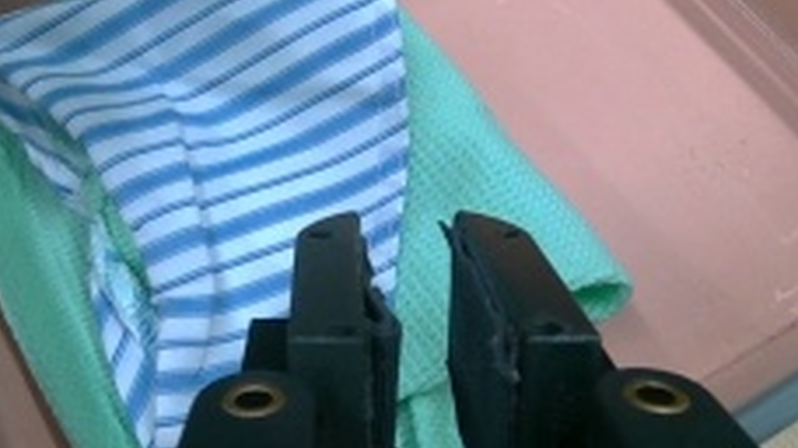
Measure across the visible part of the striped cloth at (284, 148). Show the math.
True size ≈ 8.0 cm
Opposite edges: (92, 238), (403, 94)
Apparent size = √((403 - 92)² + (238 - 94)²) = 343 px
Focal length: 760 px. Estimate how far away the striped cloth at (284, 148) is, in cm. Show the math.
Distance from the camera = focal length × true size / apparent size = 760 × 8.0 / 343 = 17.7 cm
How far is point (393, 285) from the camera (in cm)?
16.9
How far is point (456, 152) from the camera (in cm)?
18.0
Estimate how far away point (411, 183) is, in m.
0.180
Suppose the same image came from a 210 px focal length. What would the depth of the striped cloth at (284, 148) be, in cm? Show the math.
Distance from the camera = focal length × true size / apparent size = 210 × 8.0 / 343 = 4.9 cm
